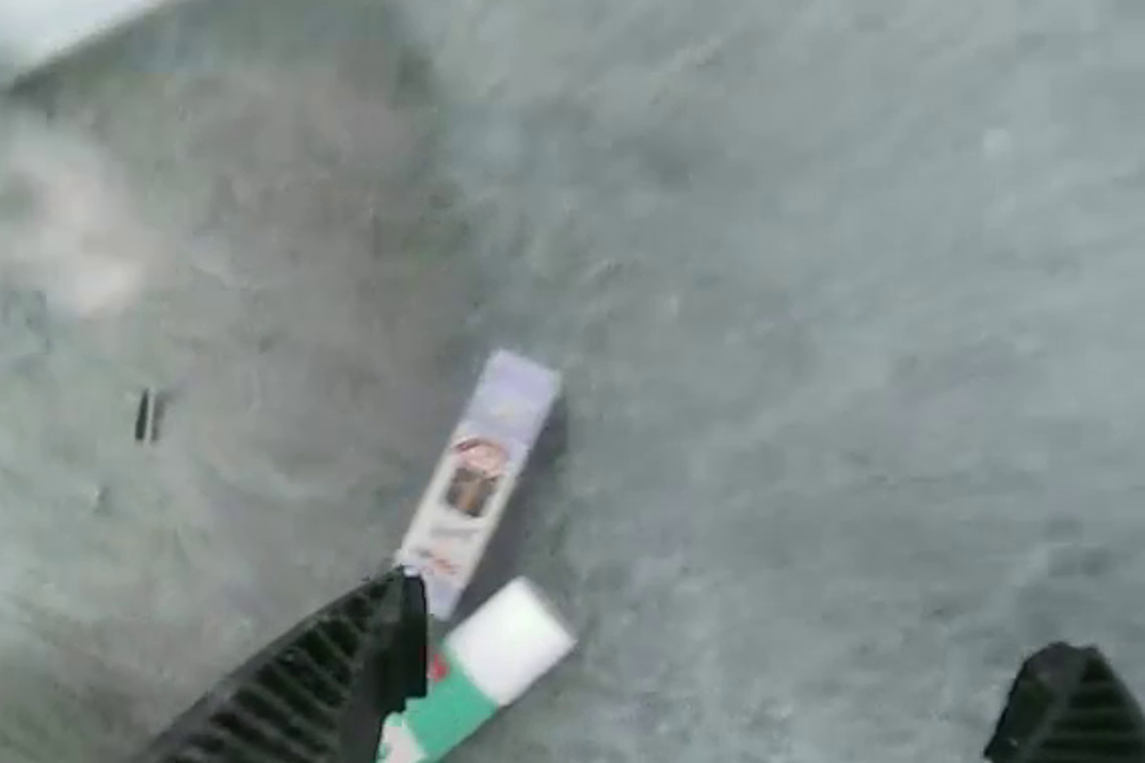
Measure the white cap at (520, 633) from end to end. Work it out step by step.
Real size ≈ 2.4 cm
Edges: (469, 678), (551, 607)
Apparent size = √((551 - 469)² + (678 - 607)²) = 108 px
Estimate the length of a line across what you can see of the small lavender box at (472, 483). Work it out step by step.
Real size ≈ 1.7 cm
Edges: (436, 467), (507, 500)
Apparent size = √((507 - 436)² + (500 - 467)²) = 78 px
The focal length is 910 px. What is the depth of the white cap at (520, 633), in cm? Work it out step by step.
Distance = focal length · real size / apparent size = 910 · 2.4 / 108 = 20.2 cm
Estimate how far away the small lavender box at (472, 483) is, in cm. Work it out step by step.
Distance = focal length · real size / apparent size = 910 · 1.7 / 78 = 19.8 cm
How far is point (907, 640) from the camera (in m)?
0.20
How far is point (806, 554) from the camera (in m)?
0.20
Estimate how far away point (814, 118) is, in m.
0.20
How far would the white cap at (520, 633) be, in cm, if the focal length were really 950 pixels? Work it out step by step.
Distance = focal length · real size / apparent size = 950 · 2.4 / 108 = 21.1 cm
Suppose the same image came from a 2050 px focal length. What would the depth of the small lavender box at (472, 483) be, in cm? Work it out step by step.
Distance = focal length · real size / apparent size = 2050 · 1.7 / 78 = 44.7 cm
